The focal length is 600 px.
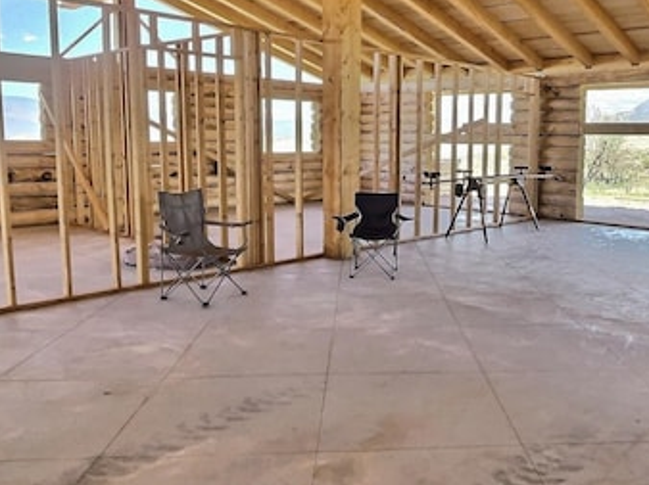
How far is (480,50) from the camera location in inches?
343

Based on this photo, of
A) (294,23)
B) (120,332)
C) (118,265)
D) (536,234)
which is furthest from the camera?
(294,23)

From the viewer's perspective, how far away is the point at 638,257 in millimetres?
6065

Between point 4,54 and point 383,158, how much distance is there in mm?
8651

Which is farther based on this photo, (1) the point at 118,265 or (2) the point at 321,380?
(1) the point at 118,265

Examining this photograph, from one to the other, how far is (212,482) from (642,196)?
12.3 metres

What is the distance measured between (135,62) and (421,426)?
13.3 feet

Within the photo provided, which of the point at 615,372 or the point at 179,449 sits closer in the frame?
the point at 179,449

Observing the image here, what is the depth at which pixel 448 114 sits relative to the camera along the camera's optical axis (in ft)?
37.2

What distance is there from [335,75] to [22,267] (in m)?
3.53

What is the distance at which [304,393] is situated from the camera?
2995 millimetres

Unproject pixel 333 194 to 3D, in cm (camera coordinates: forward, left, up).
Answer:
(602, -11, 49)

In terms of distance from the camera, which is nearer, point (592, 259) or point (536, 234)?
point (592, 259)

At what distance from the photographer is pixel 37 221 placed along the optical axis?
30.0 ft

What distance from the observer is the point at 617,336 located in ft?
12.0

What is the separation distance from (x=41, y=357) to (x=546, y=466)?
2.83 meters

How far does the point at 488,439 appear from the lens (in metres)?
2.46

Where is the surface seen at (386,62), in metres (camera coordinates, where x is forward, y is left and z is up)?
(7.41, -0.81, 2.28)

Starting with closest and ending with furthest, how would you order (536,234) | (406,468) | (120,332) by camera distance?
(406,468), (120,332), (536,234)

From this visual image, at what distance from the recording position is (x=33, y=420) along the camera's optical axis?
2.89 m

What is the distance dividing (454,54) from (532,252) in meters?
4.17

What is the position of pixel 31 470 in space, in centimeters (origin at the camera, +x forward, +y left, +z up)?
(246, 106, -84)

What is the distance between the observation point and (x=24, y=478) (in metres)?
2.41
